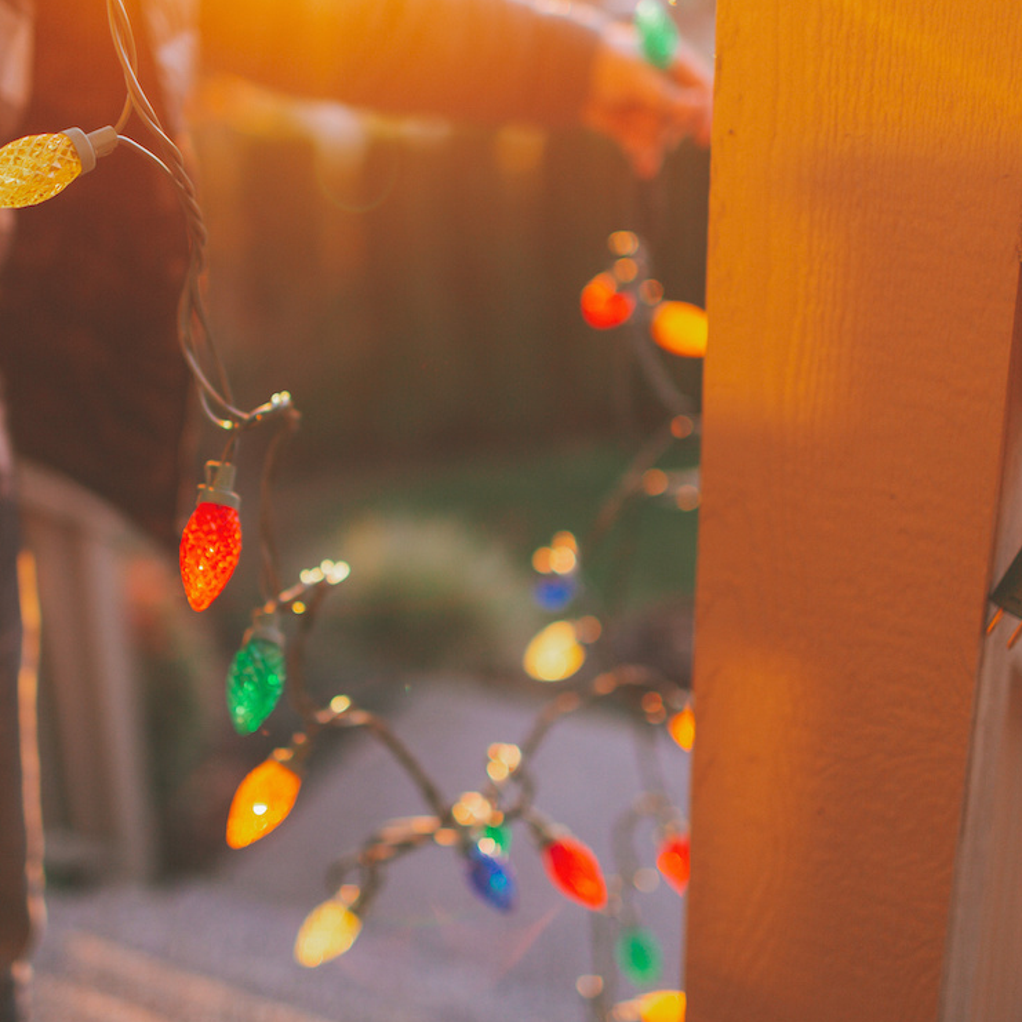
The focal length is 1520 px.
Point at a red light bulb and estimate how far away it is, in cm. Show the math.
Position in the image: (211, 537)
Endpoints: (199, 611), (224, 461)
Span in the image = √((224 - 199)² + (611 - 461)²) = 152 px
True span ≈ 5.6 cm
Depth = focal length × true span / span in the image = 1520 × 5.6 / 152 = 56.0 cm
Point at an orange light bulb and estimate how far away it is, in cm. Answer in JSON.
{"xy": [36, 168], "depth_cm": 50.2}
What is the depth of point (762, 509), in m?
0.593
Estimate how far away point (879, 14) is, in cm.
52.5
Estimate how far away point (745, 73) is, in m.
0.554
